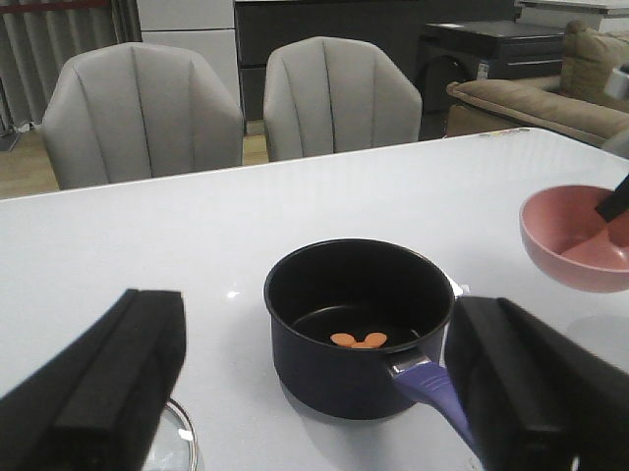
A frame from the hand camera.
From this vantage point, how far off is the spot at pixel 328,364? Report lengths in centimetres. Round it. Somewhere near 37 centimetres.
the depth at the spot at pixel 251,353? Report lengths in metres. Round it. About 0.48 metres from the camera.
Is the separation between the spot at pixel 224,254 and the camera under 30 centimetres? No
